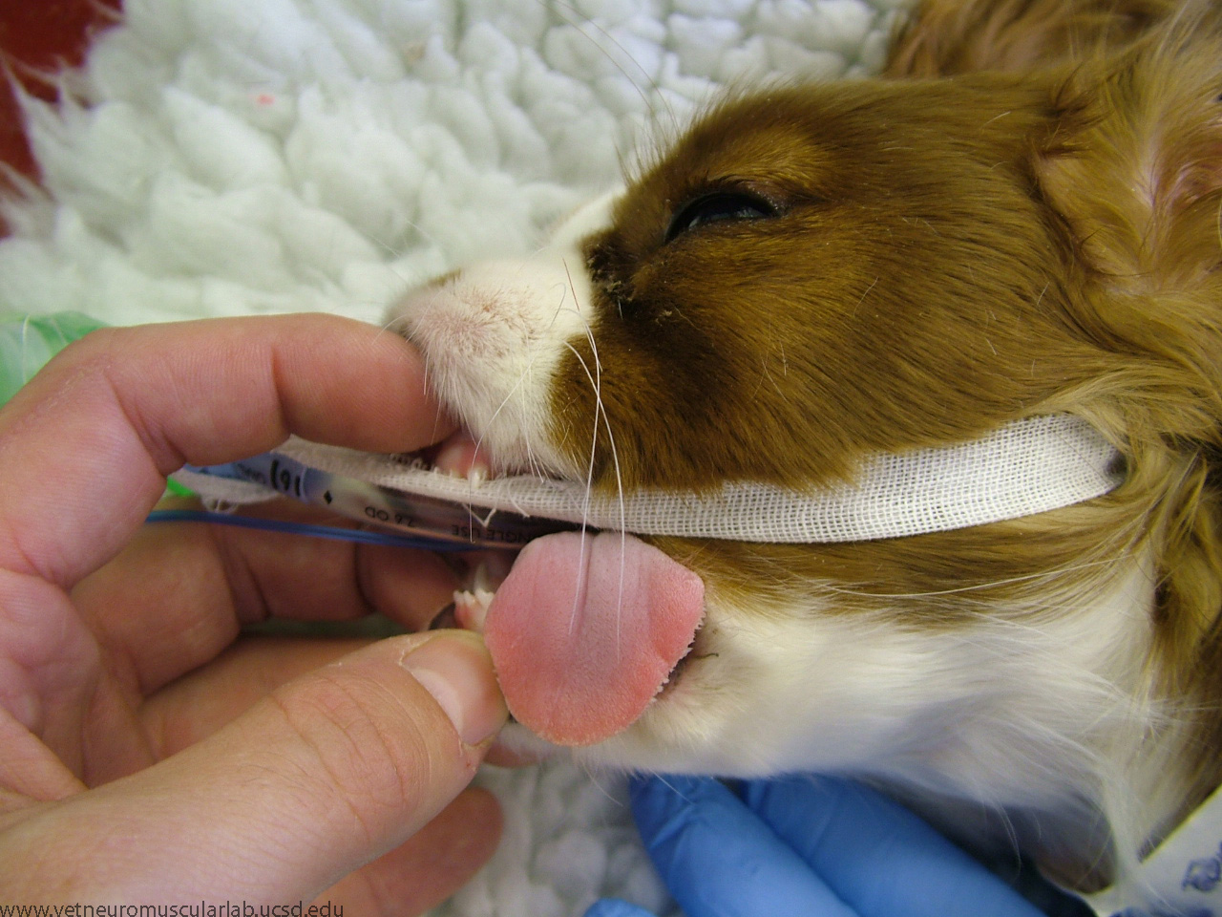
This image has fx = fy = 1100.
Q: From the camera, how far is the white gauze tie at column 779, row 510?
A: roughly 0.168 metres
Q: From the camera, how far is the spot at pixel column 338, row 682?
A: roughly 0.155 metres
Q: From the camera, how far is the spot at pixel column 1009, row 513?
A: roughly 0.164 metres
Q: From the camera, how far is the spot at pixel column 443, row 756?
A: roughly 0.159 metres
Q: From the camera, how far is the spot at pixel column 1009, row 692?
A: roughly 0.178 metres
